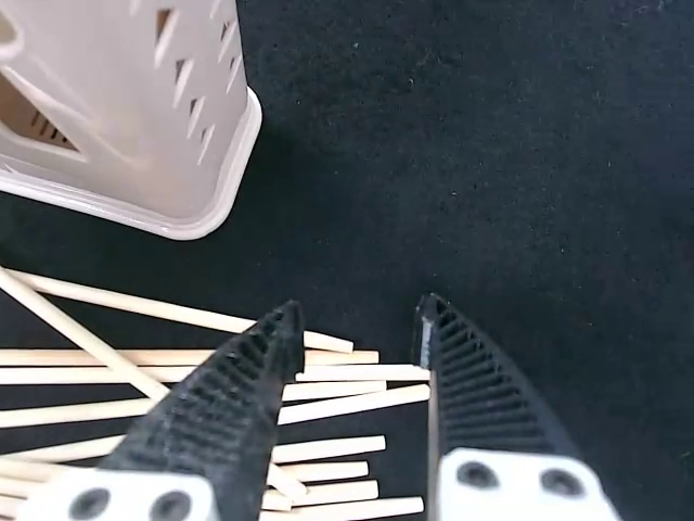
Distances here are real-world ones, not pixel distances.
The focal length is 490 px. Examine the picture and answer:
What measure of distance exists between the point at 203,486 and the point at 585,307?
6.48 inches

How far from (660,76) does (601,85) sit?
0.091 feet

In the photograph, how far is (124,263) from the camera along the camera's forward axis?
192mm

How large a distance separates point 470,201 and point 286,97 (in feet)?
0.291

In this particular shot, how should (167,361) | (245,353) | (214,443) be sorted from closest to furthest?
(214,443) < (245,353) < (167,361)

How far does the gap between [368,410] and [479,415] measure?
0.093 m

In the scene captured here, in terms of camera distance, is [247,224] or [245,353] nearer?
[245,353]

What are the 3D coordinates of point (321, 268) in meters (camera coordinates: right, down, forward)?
(-0.008, 0.006, 0.193)

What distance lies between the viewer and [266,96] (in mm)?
209

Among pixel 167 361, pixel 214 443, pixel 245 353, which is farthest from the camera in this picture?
pixel 167 361

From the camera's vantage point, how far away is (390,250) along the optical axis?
195mm

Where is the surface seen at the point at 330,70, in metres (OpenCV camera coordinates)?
(-0.005, -0.080, 0.214)

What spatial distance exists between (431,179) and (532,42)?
79 millimetres

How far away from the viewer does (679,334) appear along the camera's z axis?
19.1 cm

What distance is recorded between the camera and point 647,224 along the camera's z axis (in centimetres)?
20.0

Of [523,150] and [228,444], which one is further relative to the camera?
[523,150]

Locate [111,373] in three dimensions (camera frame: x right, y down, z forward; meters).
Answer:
(-0.083, 0.044, 0.179)

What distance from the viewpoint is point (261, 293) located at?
0.623 feet

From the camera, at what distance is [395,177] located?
20.3 cm

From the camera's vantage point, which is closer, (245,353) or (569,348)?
(245,353)

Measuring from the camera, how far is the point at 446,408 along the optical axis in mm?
95

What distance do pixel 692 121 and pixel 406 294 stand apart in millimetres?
146

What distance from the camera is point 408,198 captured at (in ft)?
0.658
